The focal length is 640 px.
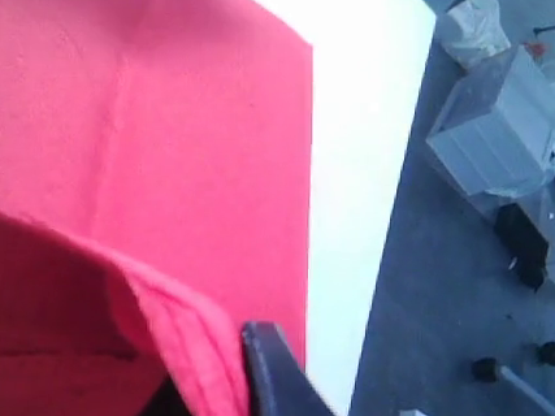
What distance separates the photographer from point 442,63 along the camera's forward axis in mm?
2176

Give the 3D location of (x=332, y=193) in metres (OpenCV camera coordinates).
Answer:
(0.032, -0.009, 0.383)

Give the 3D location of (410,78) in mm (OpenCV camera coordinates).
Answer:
(98, -96, 481)

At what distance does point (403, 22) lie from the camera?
0.500m

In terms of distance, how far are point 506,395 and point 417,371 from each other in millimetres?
394

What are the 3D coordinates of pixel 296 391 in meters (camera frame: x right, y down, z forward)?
(0.003, 0.026, 0.091)

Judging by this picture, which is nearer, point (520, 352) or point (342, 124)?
point (342, 124)

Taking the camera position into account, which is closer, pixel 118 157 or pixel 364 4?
pixel 118 157

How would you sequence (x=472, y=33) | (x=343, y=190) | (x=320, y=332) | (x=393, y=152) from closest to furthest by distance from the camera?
(x=320, y=332), (x=343, y=190), (x=393, y=152), (x=472, y=33)

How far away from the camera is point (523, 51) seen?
6.727ft

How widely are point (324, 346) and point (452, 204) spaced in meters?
1.725

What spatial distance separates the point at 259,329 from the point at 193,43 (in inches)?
8.98

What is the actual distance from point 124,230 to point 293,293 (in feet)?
0.329

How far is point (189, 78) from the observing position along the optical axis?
0.307m

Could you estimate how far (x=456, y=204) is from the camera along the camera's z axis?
2006 mm

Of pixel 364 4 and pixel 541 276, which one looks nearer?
pixel 364 4

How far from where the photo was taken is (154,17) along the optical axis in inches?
11.91

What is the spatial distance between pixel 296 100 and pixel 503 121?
1599mm

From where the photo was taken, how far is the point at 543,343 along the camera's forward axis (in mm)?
2103

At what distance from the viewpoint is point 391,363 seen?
5.190ft

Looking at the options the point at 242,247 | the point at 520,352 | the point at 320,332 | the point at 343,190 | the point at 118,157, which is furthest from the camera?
the point at 520,352

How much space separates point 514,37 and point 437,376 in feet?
4.618

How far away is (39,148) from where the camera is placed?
0.815 feet
